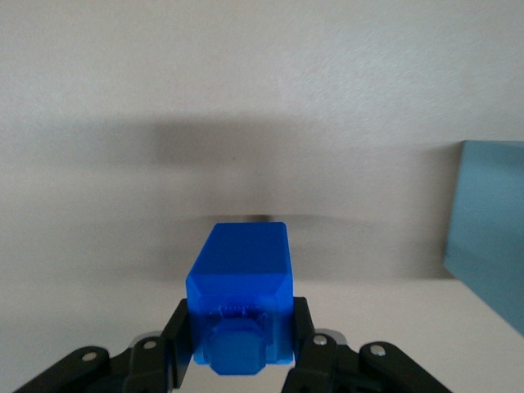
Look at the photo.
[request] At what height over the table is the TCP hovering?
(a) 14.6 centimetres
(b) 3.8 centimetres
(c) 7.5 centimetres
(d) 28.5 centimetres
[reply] (c) 7.5 centimetres
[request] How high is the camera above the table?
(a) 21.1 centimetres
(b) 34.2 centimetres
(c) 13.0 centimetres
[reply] (a) 21.1 centimetres
